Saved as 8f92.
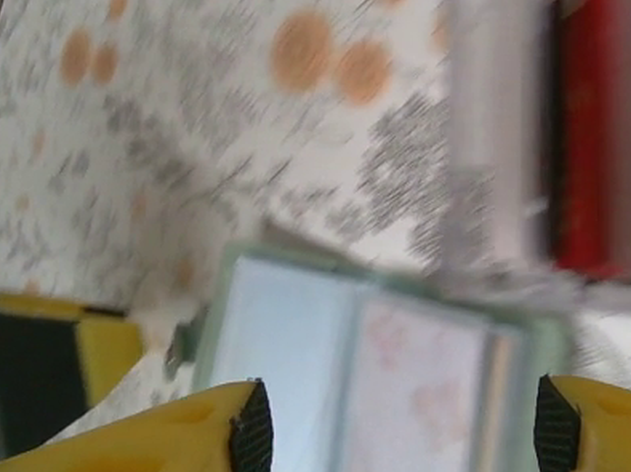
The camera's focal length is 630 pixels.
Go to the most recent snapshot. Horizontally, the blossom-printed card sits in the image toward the right.
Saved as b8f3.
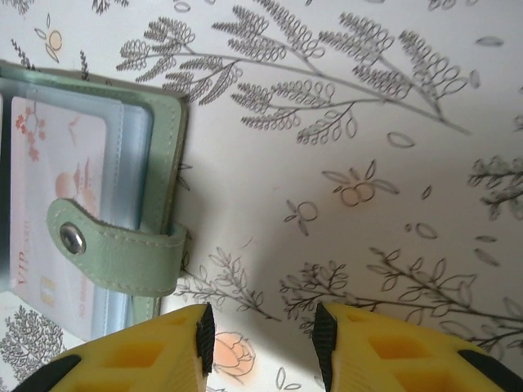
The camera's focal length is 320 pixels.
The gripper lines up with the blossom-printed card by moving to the left.
